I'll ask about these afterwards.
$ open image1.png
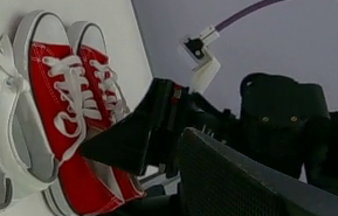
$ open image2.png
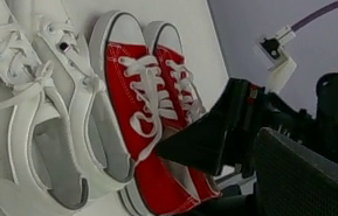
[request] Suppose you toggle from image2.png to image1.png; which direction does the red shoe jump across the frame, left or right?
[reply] Left.
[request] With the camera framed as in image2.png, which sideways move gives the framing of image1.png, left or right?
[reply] Right.
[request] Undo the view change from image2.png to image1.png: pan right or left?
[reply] Left.
